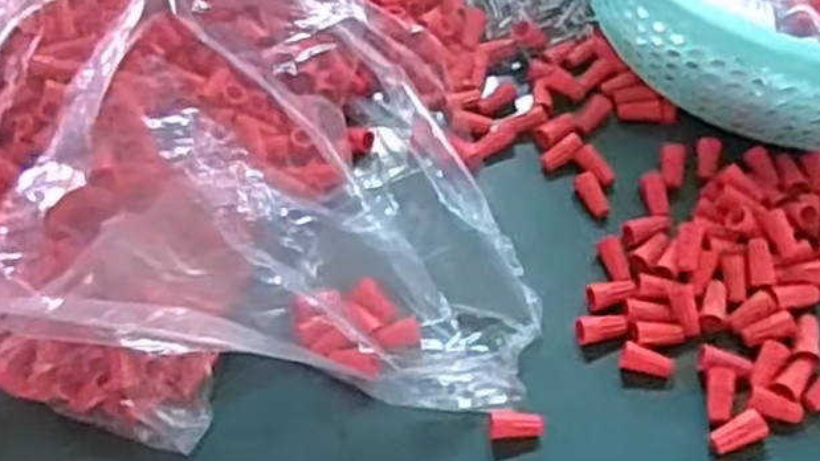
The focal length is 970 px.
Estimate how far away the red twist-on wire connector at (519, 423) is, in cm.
41.6
